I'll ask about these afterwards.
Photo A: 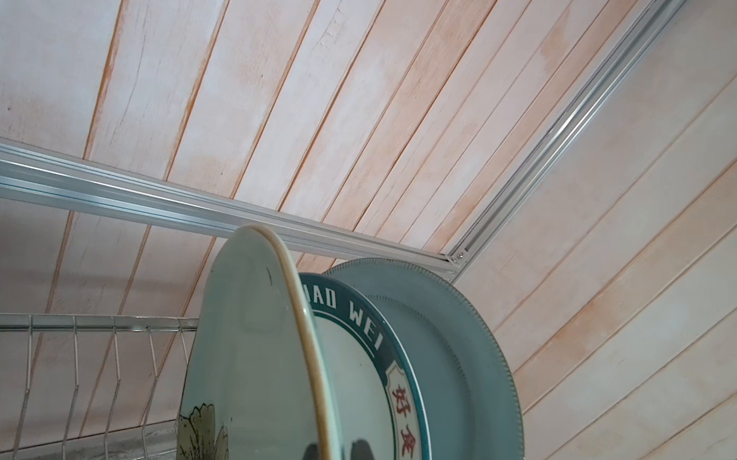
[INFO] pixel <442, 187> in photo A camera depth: 61.5 centimeters
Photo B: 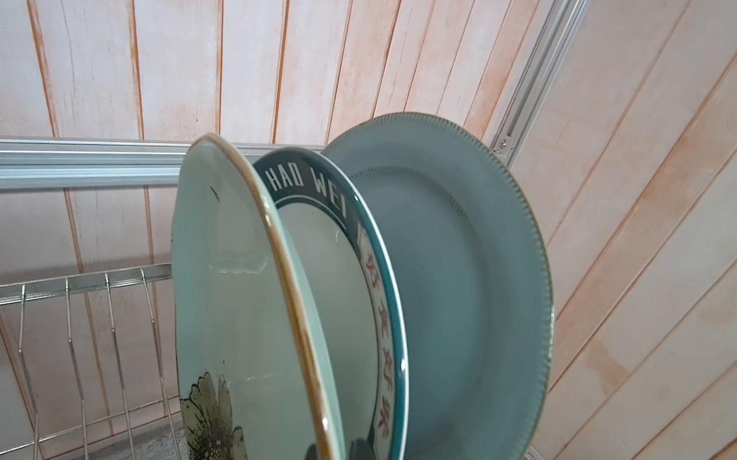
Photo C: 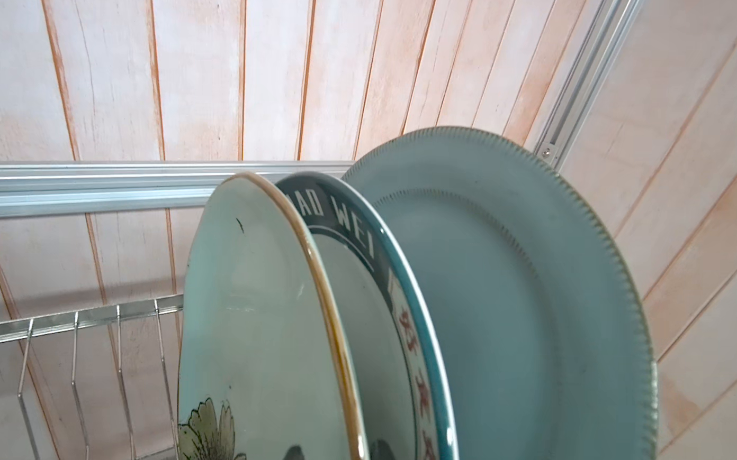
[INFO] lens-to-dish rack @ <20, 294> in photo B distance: 21.3 centimeters
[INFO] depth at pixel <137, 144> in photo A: 31.6 centimeters
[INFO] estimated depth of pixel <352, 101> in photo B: 46.6 centimeters
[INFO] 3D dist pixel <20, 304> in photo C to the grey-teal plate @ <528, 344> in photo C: 42.7 centimeters
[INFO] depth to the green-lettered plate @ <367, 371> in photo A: 20.7 centimeters
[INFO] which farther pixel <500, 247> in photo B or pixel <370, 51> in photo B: pixel <370, 51> in photo B
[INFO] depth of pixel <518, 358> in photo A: 67.0 centimeters
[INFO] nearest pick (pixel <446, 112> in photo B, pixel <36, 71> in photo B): pixel <36, 71> in photo B
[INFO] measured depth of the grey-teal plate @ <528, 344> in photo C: 14.5 centimeters
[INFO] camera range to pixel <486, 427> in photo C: 14.9 centimeters
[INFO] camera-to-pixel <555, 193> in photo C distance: 14.0 centimeters
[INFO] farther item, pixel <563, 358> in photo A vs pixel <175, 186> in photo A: pixel <563, 358> in photo A
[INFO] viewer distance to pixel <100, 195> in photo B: 33.5 centimeters
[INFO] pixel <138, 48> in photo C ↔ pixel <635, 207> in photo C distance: 63.4 centimeters
